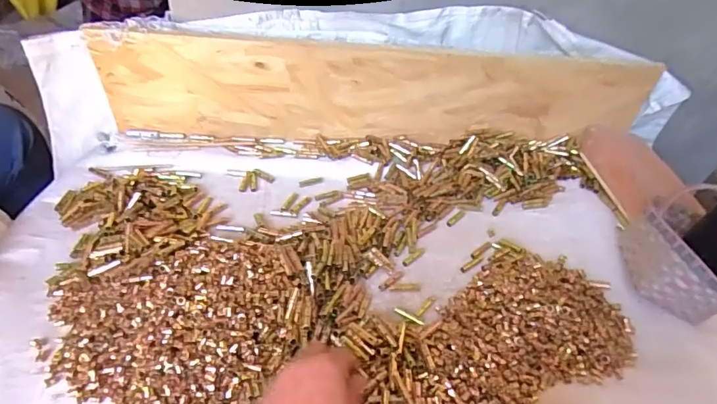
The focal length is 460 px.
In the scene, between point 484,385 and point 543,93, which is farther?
point 543,93

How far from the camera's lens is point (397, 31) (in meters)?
0.730

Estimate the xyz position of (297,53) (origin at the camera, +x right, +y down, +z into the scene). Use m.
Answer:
(-0.094, -0.230, 0.716)

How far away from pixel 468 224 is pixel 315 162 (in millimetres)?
277

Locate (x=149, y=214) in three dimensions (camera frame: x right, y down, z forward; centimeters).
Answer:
(-30.1, 1.8, 66.5)

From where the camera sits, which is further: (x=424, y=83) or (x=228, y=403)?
(x=424, y=83)

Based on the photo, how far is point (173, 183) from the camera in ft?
2.427

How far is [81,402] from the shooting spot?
47.7 centimetres

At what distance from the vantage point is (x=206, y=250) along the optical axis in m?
0.600

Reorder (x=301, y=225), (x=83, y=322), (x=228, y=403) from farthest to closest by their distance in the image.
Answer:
1. (x=301, y=225)
2. (x=83, y=322)
3. (x=228, y=403)

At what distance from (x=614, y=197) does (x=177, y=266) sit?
0.656 meters

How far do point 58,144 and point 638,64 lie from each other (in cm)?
99.1

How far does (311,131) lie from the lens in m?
0.822

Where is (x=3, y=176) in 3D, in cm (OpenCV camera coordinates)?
(-58.9, -4.3, 76.6)

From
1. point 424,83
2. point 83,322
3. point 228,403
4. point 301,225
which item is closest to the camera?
point 228,403

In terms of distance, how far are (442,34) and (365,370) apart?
1.709 feet

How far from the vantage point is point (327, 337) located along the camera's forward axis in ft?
1.735

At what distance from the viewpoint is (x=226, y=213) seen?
2.331 feet

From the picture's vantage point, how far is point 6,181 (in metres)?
0.769

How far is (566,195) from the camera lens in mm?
767

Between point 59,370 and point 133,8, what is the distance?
123.4cm

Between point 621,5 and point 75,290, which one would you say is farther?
point 621,5

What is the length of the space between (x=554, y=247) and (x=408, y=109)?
0.325 m
